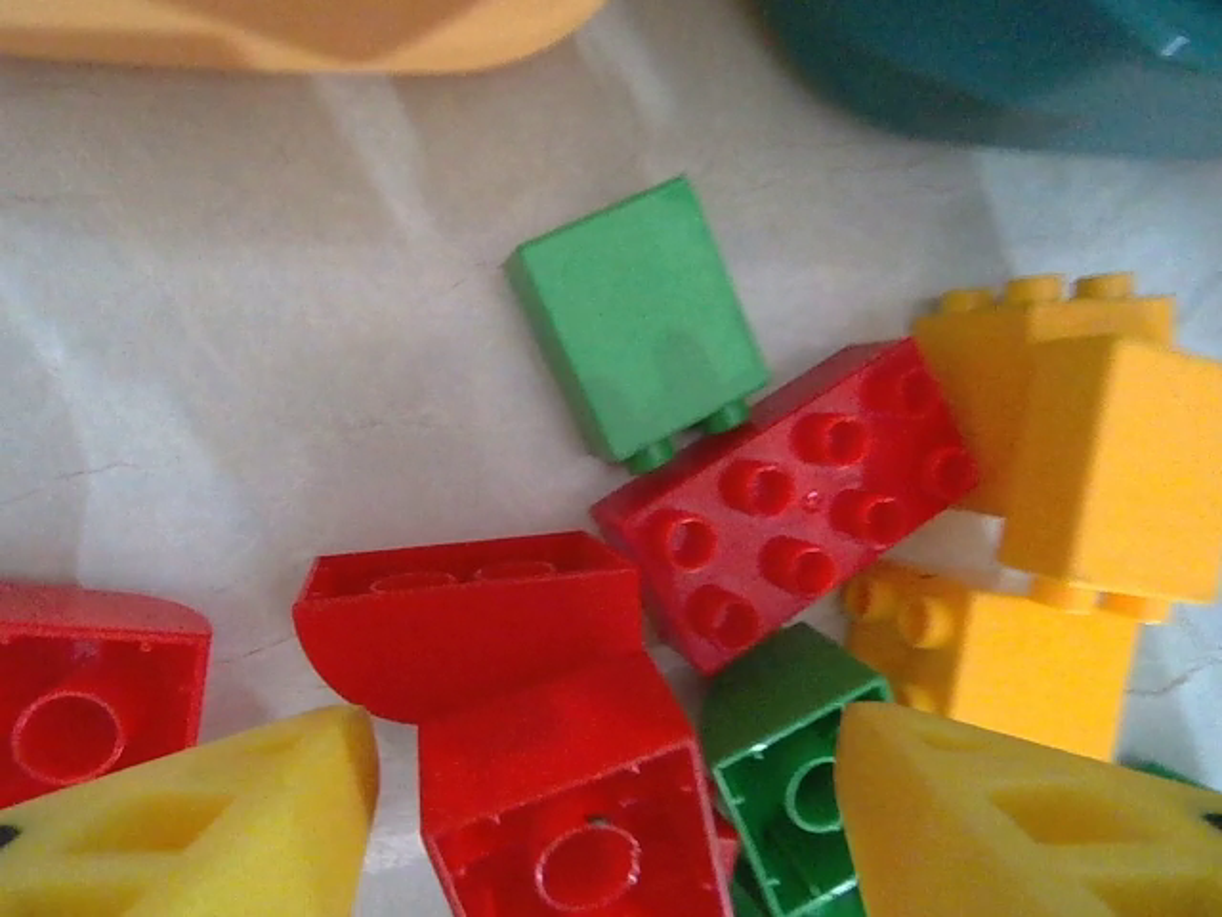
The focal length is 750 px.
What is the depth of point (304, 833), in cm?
7.2
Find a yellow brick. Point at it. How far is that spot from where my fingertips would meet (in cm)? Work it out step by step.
Where the fingertips would meet: pixel (606, 744), depth ≈ 9.3 cm
Yellow brick: pixel (1117, 478), depth ≈ 11.2 cm
Ahead = object depth - fingertip depth = 11.2 - 9.3 = 1.9 cm
Right of the fingertips ≈ 7.7 cm
Down from the fingertips ≈ -3.3 cm
Total distance = √(ahead² + right² + down²) = √(1.9² + 7.7² + (-3.3)²) = 8.6 cm
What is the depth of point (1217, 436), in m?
0.117
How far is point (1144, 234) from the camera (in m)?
0.170
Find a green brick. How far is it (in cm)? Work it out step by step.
Pixel: (625, 291)
Edges: (592, 214), (685, 427)
Size in pixels = √((685 - 592)² + (427 - 214)²) = 232 px
Actual size ≈ 3.8 cm
Depth = focal length · actual size / size in pixels = 750 · 3.8 / 232 = 12.3 cm
